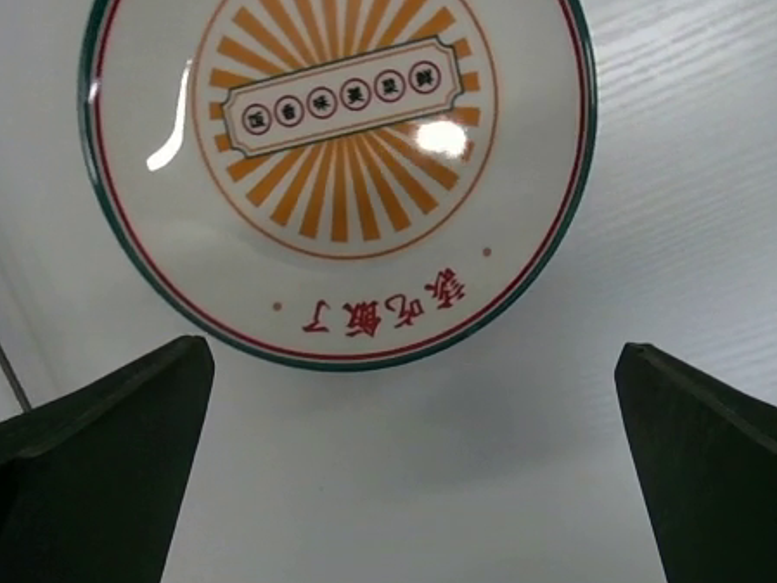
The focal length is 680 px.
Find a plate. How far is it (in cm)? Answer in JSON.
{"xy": [341, 92], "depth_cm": 27.2}
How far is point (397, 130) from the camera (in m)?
0.272
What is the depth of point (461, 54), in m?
0.264
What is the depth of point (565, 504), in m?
0.294
